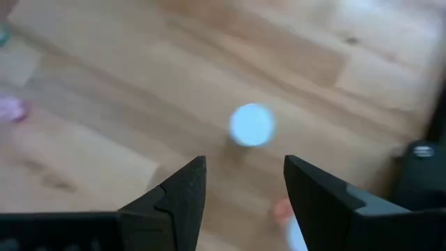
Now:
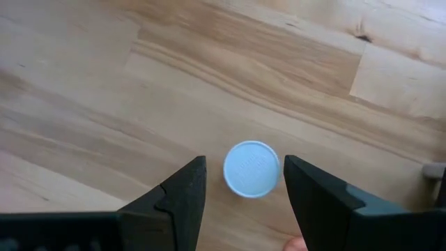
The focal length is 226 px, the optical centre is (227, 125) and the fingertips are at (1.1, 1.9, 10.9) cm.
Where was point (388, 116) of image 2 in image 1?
[366, 105]
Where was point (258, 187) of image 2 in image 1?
[259, 137]
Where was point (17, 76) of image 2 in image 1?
[65, 50]
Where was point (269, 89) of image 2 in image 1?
[270, 76]
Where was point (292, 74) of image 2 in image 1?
[290, 66]
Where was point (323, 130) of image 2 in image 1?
[312, 113]
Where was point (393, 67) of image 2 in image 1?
[373, 67]
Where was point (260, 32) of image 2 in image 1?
[265, 29]
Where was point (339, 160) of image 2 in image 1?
[325, 139]
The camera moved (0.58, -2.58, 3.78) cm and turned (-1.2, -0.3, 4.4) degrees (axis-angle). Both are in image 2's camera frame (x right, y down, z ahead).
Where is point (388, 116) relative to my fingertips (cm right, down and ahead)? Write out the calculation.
In image 1: (366, 105)
Lens distortion: small
With the camera's turn undone = (366, 105) rotated by (1.2, 0.3, -4.4) degrees = (366, 89)
Disparity in y = 89 - 116 = -27 px
Pixels from centre = 89 - 125 = -36 px
Depth = (focal length * move down - pixels from centre * move ahead) / disparity = (226 * (-2.58) - (-36) * 3.78) / (-27) = (-583.08 - (-136.08)) / (-27) = -447 / (-27) = 16.6 cm
Right of the camera = (x - centre x) * depth / focal length = (388 - 227) * 16.6 / 226 = 11.8 cm
Down from the camera = (y - centre y) * depth / focal length = (116 - 125) * 16.6 / 226 = -0.7 cm
Offset = (right, down, depth) - fingertips = (11.8, -0.7, 16.6) - (1.1, 1.9, 10.9) = (10.7, -2.6, 5.7) cm
Is that point where the fingertips would close? no
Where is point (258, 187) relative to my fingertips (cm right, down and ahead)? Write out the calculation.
In image 1: (259, 137)
Lens distortion: small
With the camera's turn undone = (259, 137) rotated by (1.2, 0.3, -4.4) degrees = (261, 130)
Disparity in y = 130 - 187 = -57 px
Pixels from centre = 130 - 125 = 5 px
Depth = (focal length * move down - pixels from centre * move ahead) / disparity = (226 * (-2.58) - 5 * 3.78) / (-57) = (-583.08 - 18.9) / (-57) = -601.98 / (-57) = 10.6 cm
Right of the camera = (x - centre x) * depth / focal length = (258 - 227) * 10.6 / 226 = 1.5 cm
Down from the camera = (y - centre y) * depth / focal length = (187 - 125) * 10.6 / 226 = 2.9 cm
Offset = (right, down, depth) - fingertips = (1.5, 2.9, 10.6) - (1.1, 1.9, 10.9) = (0.4, 1.0, -0.3) cm
Is that point where the fingertips would close? yes
